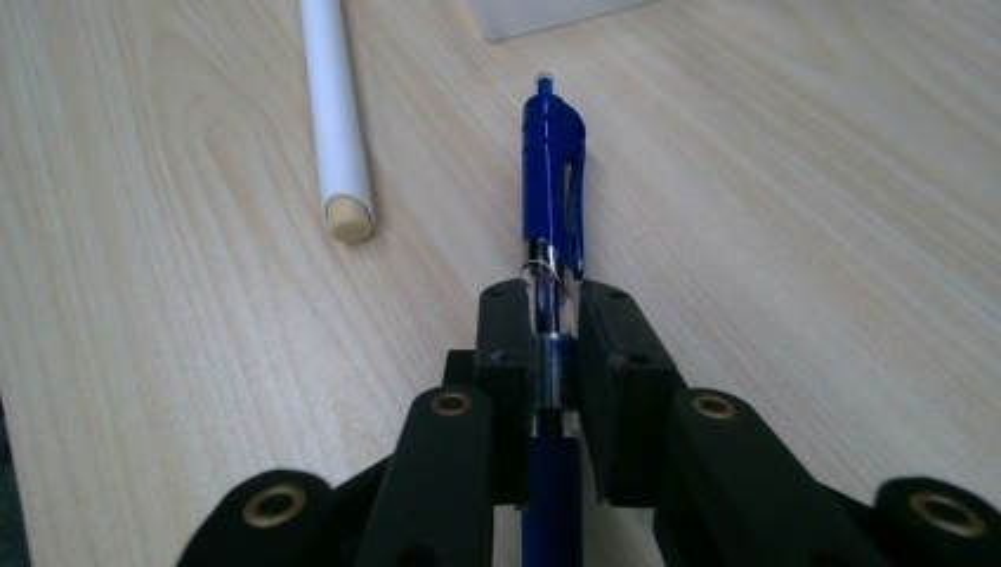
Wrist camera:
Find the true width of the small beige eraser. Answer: 10 millimeters
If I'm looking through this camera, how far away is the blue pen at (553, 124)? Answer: 116 millimeters
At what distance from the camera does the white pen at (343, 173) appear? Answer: 132 millimeters
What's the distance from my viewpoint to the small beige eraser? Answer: 128 millimeters
